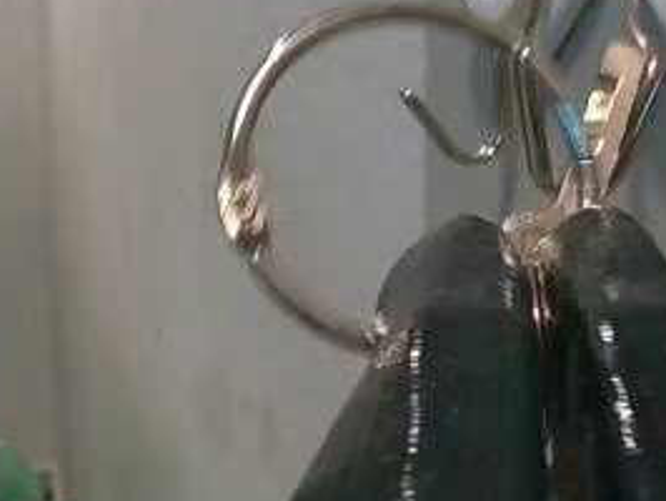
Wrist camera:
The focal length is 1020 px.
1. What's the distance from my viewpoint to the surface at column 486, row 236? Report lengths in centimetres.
9.4 cm.
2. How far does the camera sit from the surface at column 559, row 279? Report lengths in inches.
3.4 in.
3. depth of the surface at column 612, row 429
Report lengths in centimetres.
6.6 cm.
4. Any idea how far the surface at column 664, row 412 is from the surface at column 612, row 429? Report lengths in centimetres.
0.4 cm.
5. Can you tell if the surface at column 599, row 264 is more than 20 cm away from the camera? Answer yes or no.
No.
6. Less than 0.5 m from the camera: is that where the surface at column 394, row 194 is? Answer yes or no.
Yes.
